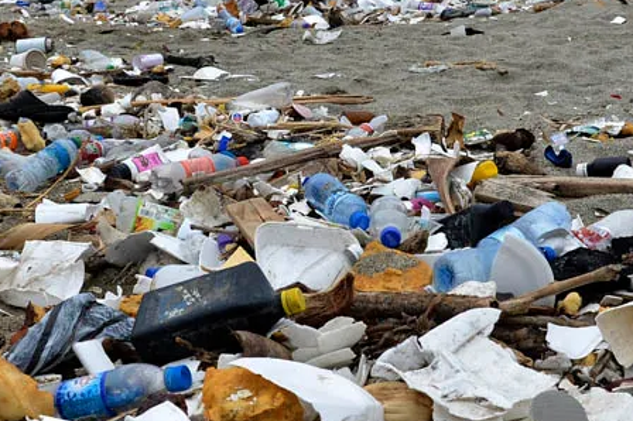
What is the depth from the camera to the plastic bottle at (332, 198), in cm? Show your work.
Edges: (304, 179), (369, 227)
True size across the line of sight ≈ 32.5 cm
Size in pixels = √((369 - 304)² + (227 - 179)²) = 81 px
Focal length ≈ 920 px
Distance = focal length × true size / size in pixels = 920 × 32.5 / 81 = 369.1 cm
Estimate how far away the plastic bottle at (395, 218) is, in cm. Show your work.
Edges: (392, 195), (392, 247)
True size across the line of sight ≈ 20.0 cm
Size in pixels = 247 - 195 = 52 px
Distance = focal length × true size / size in pixels = 920 × 20.0 / 52 = 353.8 cm
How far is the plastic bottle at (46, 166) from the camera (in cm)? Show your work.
Edges: (6, 187), (78, 147)
True size across the line of sight ≈ 38.5 cm
Size in pixels = √((78 - 6)² + (187 - 147)²) = 82 px
Distance = focal length × true size / size in pixels = 920 × 38.5 / 82 = 432.0 cm
